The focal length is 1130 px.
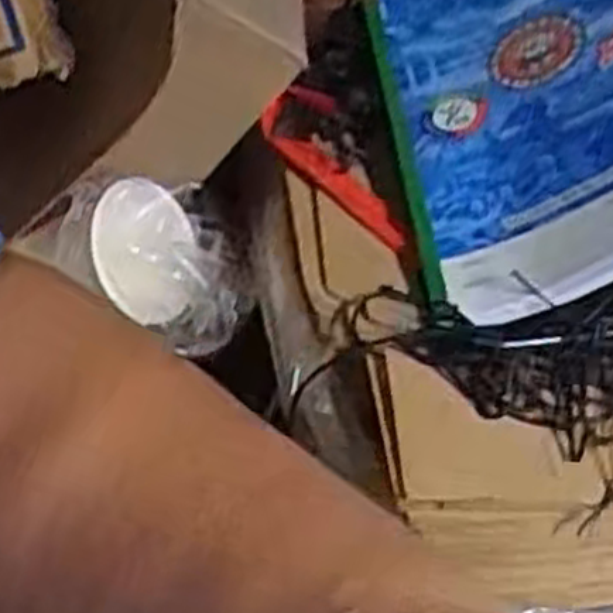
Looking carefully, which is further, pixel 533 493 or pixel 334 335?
pixel 334 335

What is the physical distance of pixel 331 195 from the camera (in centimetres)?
55.4

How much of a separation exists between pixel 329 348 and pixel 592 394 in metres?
0.12

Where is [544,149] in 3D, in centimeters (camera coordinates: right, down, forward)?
(11.0, -7.3, 52.3)

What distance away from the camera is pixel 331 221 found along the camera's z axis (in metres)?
0.55

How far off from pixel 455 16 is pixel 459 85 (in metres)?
0.06

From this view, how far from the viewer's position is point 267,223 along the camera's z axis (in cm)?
55.2

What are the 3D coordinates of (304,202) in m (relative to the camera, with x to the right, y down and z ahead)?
(-0.001, -0.051, 0.555)

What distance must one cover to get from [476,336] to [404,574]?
0.976 ft

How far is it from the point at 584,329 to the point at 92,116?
245 millimetres

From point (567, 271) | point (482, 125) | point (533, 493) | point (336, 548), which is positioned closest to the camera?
point (336, 548)

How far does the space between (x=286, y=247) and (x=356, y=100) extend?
0.336 ft

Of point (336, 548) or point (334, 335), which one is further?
point (334, 335)

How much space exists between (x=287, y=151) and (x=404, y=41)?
9.9cm

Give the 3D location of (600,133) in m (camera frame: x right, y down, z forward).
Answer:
(0.134, -0.079, 0.515)

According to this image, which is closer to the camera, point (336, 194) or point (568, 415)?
point (568, 415)

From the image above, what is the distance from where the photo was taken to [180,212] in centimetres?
58.9

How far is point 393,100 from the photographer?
0.58 metres

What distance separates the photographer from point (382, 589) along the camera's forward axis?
0.619 ft

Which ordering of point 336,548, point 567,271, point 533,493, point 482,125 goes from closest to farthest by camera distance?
point 336,548 → point 533,493 → point 567,271 → point 482,125

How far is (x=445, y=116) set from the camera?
563 mm

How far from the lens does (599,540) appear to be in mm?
436

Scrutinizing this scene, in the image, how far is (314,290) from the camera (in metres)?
0.51
